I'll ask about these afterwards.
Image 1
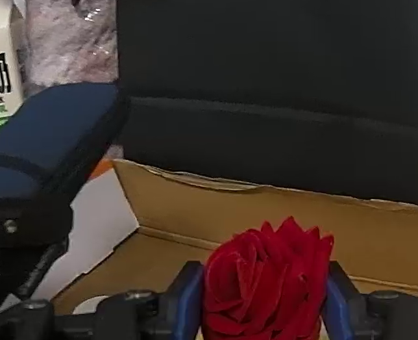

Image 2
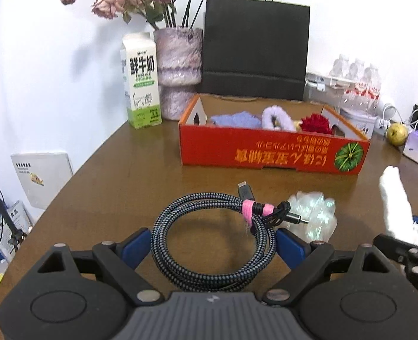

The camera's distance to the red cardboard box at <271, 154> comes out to 33.3 centimetres.
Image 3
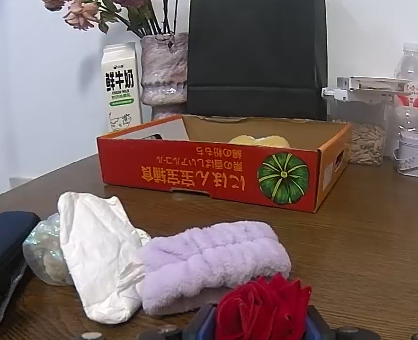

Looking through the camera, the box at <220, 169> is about 40.8 centimetres away.
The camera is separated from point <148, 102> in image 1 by 39.6 centimetres.
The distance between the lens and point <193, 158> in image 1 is 39.2 centimetres.
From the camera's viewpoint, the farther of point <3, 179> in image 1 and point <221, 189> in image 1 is point <221, 189> in image 1.
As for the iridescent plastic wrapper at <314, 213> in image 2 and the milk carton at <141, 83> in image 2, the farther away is the milk carton.
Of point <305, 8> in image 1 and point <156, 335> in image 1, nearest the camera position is point <156, 335> in image 1.
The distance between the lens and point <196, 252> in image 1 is 40.2 centimetres.
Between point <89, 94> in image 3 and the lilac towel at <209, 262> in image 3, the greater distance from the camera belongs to point <89, 94> in image 3.
